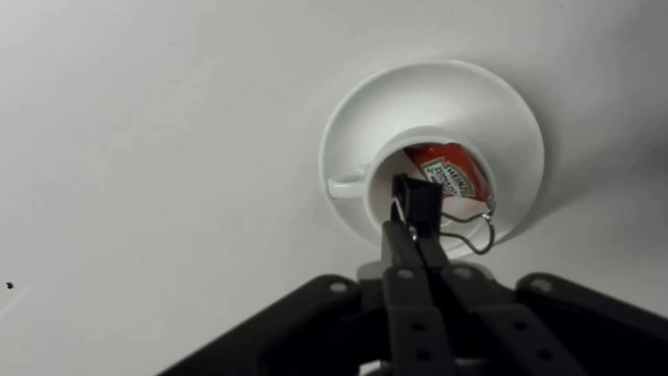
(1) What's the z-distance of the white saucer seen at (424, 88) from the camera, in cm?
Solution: 25.2 centimeters
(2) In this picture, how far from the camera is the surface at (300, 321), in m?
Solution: 0.106 meters
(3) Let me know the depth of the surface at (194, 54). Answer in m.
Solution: 0.277 meters
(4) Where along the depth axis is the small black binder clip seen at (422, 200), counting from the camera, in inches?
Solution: 6.6 inches
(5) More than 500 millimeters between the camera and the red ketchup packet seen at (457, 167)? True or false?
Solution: False
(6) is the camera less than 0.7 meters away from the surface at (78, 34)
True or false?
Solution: True
